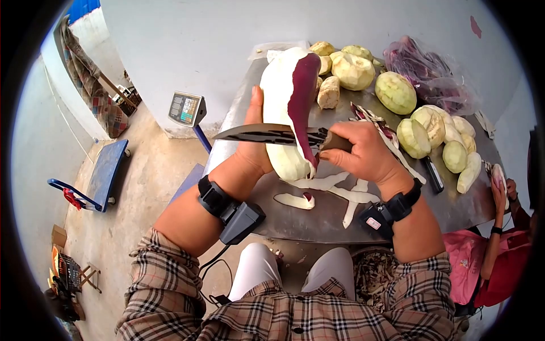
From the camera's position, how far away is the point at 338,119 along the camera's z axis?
1.292ft

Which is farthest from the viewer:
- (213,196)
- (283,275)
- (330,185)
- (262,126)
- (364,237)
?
(283,275)

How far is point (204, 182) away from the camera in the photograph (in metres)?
0.231

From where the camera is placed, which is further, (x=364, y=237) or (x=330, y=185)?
(x=330, y=185)

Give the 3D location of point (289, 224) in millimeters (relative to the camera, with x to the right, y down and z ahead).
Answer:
(22, 88, 271)

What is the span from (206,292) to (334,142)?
1.141 meters

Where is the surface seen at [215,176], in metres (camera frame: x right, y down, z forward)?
(-0.084, 0.009, 0.231)

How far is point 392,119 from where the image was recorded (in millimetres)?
399

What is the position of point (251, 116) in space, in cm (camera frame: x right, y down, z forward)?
(-3.1, -6.8, 21.2)

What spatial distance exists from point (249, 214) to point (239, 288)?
42.5cm

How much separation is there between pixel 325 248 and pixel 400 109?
87.9 cm

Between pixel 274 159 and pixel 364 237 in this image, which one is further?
pixel 364 237

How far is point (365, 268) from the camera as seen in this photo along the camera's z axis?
2.472 ft

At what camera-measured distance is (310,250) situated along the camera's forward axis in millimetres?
962

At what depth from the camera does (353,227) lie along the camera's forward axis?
26.4 cm

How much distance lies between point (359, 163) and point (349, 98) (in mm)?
323

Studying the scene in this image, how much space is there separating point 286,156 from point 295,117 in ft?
0.160

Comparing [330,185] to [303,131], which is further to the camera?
[330,185]

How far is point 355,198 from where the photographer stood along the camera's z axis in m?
0.284

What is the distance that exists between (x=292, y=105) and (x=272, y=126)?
37 millimetres

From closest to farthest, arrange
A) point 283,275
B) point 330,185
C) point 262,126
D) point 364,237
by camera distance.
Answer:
1. point 262,126
2. point 364,237
3. point 330,185
4. point 283,275

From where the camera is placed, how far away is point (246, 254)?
568 millimetres

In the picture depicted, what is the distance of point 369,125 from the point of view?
19.9cm
